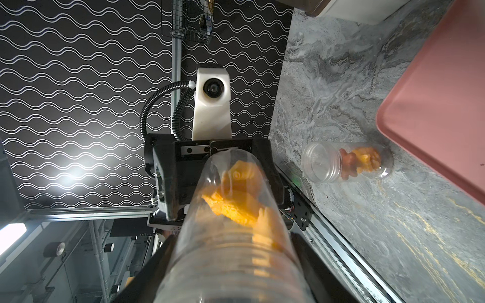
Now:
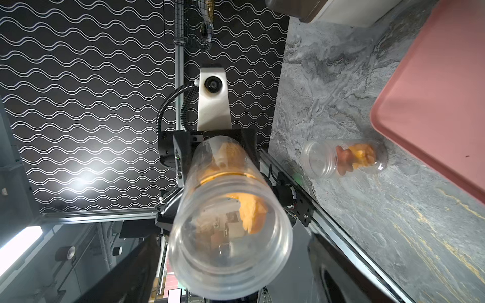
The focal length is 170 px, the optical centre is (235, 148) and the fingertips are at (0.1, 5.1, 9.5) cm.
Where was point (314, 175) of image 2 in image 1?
[316, 179]
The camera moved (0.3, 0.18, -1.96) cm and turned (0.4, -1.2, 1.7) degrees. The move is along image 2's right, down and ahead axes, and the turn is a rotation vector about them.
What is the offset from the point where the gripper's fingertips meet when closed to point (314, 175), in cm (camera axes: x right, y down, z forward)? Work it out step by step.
Match in image 1: (316, 179)
Lens distortion: small
Corrected for the turn = (316, 179) rotated by (-0.4, 1.2, -1.7) degrees = (321, 178)
Shift in x = 321 - 314 = 7 px, too small to triangulate
Depth by eye: about 29.3 cm
Right of the camera: about 13.8 cm
Down from the camera: about 4.3 cm
From the fingertips = (right, down, depth) - fingertips = (13.8, 4.3, 29.3) - (0.1, 5.1, 9.5) = (13.7, -0.8, 19.8) cm
If I closed now, would that point be between the fingertips? no
